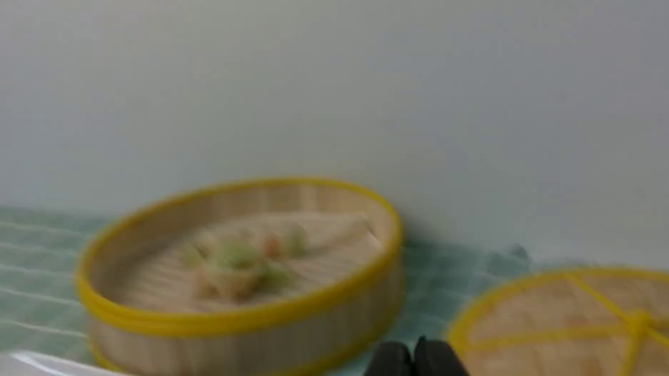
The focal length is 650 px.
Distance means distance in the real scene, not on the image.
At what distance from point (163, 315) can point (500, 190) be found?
1.060 feet

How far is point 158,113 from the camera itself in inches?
26.92

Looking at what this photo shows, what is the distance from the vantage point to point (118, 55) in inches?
26.37

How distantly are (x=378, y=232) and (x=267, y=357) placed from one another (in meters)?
0.168

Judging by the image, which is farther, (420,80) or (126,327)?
(420,80)

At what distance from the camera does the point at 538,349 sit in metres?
0.445

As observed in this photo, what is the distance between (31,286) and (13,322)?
0.066m

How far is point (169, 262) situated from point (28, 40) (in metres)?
0.303

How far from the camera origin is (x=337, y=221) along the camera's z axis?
2.027 feet

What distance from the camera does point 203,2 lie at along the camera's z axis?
2.004 ft

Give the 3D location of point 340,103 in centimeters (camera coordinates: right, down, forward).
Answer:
(0.6, -7.9, 60.9)

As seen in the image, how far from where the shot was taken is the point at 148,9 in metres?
0.634

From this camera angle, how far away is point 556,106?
0.544 metres

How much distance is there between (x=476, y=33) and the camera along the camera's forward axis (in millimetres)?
539

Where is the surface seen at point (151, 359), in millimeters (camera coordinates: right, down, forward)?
(-126, 119, 453)

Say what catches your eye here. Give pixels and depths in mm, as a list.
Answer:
- basket [241, 342]: 443 mm

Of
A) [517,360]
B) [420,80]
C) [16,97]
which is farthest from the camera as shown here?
[16,97]

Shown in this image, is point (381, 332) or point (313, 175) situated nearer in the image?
point (381, 332)
